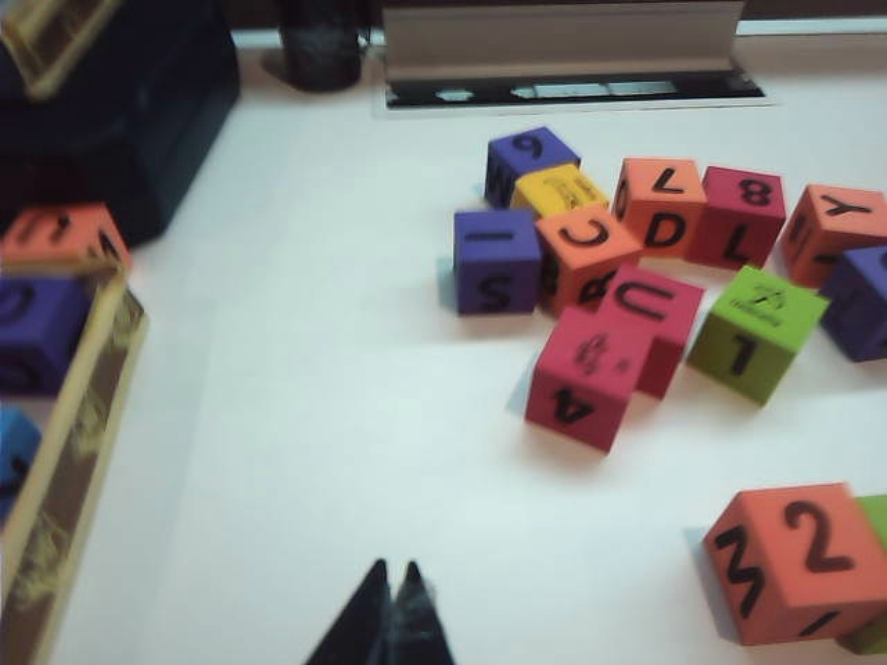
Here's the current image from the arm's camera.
Question: width of the purple block seen at (496, 263), in m? Return JSON.
Answer: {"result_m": 0.052}

Question: What is the length of the lime-green foam cube seen at (758, 324) at its widest or tallest, whichever is longer, in m? Return JSON.
Answer: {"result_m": 0.068}

Question: I want the one farther from the camera, the purple block seen at (496, 263) or the orange block seen at (796, 553). Return JSON.
Answer: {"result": "purple block"}

